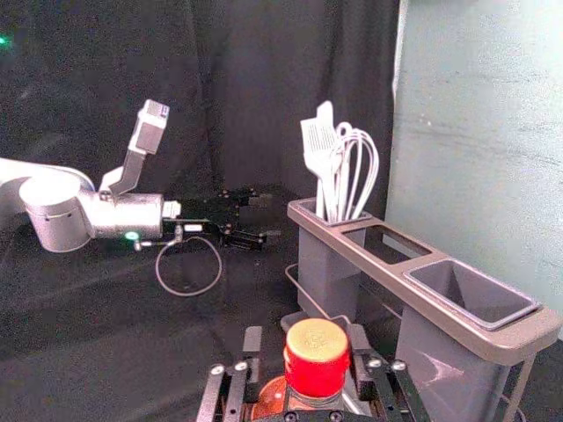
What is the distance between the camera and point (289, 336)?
6.39 inches

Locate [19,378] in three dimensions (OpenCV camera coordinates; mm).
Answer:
(-280, 179, 369)

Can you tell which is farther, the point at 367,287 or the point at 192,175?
the point at 192,175

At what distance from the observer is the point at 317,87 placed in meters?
0.890

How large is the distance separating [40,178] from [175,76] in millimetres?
469

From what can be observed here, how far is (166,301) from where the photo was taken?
0.476m

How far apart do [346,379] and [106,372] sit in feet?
0.842

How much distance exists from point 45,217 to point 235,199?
0.740ft

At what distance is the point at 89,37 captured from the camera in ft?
2.332

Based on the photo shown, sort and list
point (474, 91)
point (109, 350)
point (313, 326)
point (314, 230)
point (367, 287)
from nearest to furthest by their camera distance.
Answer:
point (313, 326) → point (314, 230) → point (109, 350) → point (367, 287) → point (474, 91)

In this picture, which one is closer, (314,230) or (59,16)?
(314,230)

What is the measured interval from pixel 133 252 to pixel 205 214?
222mm

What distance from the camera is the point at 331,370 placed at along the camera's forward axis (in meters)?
0.154

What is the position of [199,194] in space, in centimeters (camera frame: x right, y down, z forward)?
(-21.2, -4.5, 90.1)

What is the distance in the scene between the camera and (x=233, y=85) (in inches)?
32.90

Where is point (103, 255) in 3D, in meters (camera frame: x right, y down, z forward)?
(-0.304, 0.075, 0.590)

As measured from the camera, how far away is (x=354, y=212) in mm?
327

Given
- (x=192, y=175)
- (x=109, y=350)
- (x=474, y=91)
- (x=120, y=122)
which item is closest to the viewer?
(x=109, y=350)

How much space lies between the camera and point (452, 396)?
8.39 inches

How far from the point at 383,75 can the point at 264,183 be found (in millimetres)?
418

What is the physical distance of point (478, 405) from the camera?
0.209 m

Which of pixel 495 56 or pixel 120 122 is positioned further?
pixel 120 122

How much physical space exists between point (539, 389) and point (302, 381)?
33.1 cm
